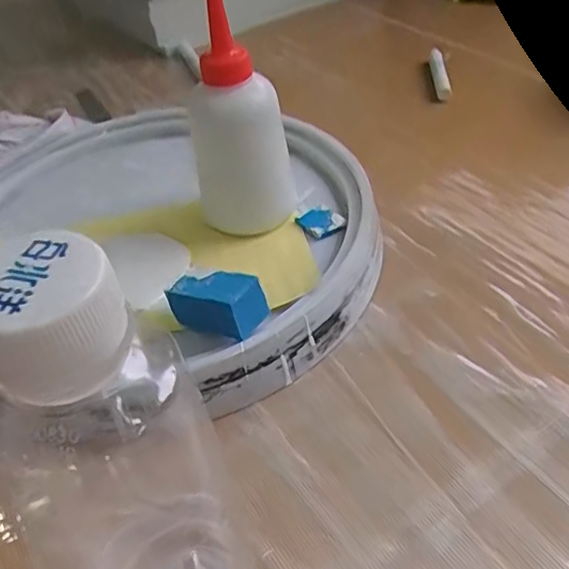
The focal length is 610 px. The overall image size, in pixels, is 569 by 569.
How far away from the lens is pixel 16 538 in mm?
285

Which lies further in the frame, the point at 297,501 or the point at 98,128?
the point at 98,128

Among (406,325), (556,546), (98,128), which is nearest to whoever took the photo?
(556,546)

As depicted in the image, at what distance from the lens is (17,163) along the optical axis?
473 millimetres

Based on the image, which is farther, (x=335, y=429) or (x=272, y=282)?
(x=272, y=282)

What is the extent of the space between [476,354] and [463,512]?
0.302 ft

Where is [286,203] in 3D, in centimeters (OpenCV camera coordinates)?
(0.1, -5.4, 40.6)

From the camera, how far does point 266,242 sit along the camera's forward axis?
0.404m

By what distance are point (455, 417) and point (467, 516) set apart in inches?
2.07

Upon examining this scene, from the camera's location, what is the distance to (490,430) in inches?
11.95

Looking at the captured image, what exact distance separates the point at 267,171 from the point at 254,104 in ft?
0.148

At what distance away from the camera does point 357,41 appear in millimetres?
732

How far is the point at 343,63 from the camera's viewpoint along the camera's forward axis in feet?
2.413

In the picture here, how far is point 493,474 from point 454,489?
0.84 inches

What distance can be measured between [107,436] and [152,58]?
50.0 cm

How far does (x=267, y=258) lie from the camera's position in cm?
40.4

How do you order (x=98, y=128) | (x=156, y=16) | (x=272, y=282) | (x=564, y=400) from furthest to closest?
(x=156, y=16)
(x=98, y=128)
(x=272, y=282)
(x=564, y=400)

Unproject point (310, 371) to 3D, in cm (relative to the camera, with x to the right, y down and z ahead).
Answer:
(1.5, 4.8, 33.8)

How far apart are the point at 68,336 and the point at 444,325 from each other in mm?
267

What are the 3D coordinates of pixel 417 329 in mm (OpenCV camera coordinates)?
(77, 26, 350)

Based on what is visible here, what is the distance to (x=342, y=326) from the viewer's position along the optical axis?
35.0cm

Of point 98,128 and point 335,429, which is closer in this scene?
point 335,429

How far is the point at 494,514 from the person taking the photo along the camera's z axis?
27.2cm
